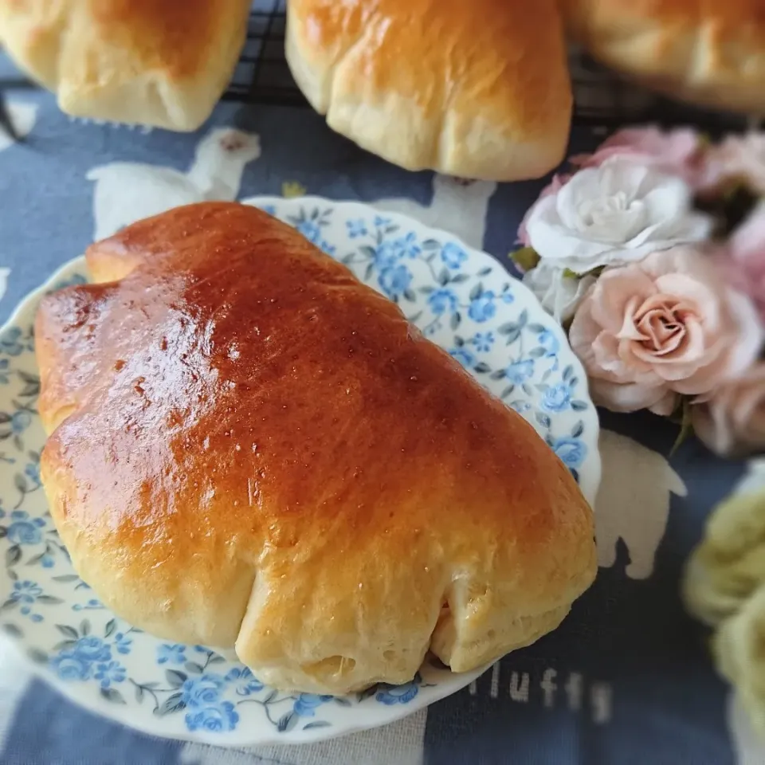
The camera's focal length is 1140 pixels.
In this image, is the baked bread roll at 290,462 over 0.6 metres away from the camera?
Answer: Nope.
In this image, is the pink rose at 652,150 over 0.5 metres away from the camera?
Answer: Nope.
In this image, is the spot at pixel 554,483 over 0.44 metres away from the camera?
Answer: Nope.
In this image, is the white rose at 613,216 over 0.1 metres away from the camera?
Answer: Yep.
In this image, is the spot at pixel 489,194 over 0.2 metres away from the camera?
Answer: Yep.
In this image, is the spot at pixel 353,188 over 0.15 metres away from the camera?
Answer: Yep.
